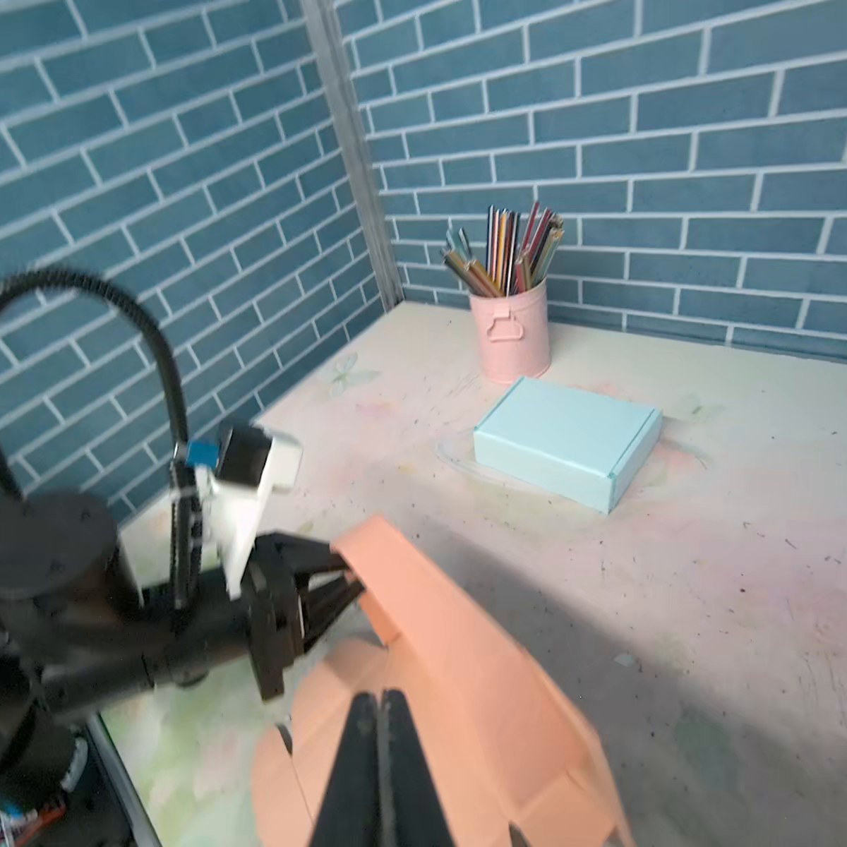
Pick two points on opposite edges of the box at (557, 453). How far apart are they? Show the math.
True size: about 11.2 cm
Edge pixels: (544, 488), (583, 390)
Apparent size = sqrt((583 - 544)^2 + (488 - 390)^2) = 105 px
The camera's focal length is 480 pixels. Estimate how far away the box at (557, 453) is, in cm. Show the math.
Depth = focal length * true size / apparent size = 480 * 11.2 / 105 = 51.2 cm
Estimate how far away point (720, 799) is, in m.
0.286
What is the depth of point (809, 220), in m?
0.482
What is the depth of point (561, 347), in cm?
66.0
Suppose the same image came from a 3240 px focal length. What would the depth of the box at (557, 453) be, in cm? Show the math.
Depth = focal length * true size / apparent size = 3240 * 11.2 / 105 = 345.6 cm
